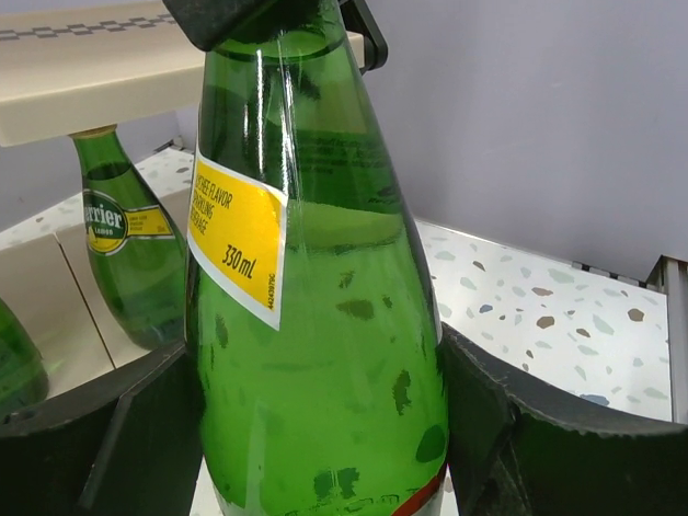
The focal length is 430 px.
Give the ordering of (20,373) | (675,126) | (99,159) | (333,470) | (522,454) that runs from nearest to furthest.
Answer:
(522,454) < (333,470) < (99,159) < (20,373) < (675,126)

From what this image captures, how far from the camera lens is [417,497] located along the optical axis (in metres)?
0.10

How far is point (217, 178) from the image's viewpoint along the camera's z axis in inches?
3.67

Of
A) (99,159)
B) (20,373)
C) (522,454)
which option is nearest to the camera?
(522,454)

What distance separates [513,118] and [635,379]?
285 millimetres

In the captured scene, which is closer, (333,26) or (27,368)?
(333,26)

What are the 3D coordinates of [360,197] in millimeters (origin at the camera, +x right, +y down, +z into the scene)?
(4, -13, 92)

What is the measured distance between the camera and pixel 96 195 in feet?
0.88

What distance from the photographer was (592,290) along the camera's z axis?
0.44m

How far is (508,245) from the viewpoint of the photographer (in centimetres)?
53.8

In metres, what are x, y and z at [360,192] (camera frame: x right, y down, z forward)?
(0.004, -0.014, 0.092)

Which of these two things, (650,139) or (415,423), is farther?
(650,139)

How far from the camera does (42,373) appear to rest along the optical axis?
0.31 m

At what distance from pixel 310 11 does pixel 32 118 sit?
0.19 meters

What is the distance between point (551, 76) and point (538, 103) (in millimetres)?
29

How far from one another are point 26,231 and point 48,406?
1.806 ft

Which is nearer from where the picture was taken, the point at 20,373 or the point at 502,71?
the point at 20,373

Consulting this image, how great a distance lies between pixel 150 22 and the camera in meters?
0.37

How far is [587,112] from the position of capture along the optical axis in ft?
1.39

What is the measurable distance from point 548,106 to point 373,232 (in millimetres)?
431

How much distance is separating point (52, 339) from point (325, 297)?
0.36m

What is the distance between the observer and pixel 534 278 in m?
0.45

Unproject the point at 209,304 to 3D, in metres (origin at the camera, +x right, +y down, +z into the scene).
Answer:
(-0.030, 0.010, 0.097)
